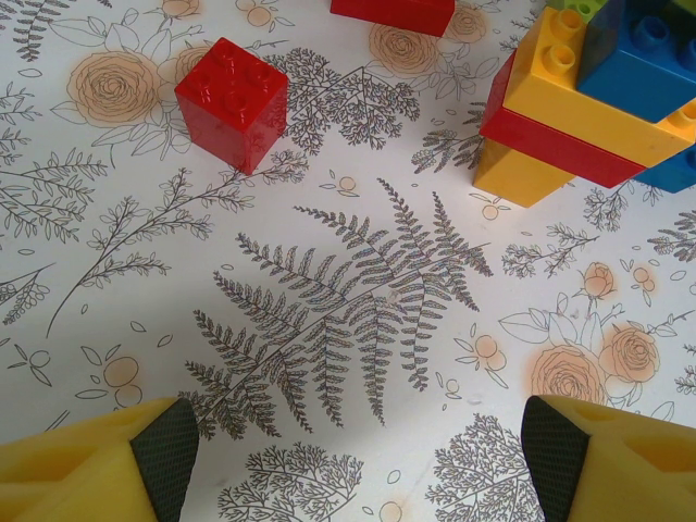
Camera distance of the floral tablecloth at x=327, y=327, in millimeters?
The floral tablecloth at x=327, y=327 sits about 185 mm away.
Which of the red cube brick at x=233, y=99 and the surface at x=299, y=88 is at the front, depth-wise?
Going with the red cube brick at x=233, y=99.
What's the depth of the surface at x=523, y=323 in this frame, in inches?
I'd say 7.9 in.
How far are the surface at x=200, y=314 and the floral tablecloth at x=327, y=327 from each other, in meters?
I get 0.054 m.
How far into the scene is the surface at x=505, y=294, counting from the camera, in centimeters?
20.3 cm from the camera.
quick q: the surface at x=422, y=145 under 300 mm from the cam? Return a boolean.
True
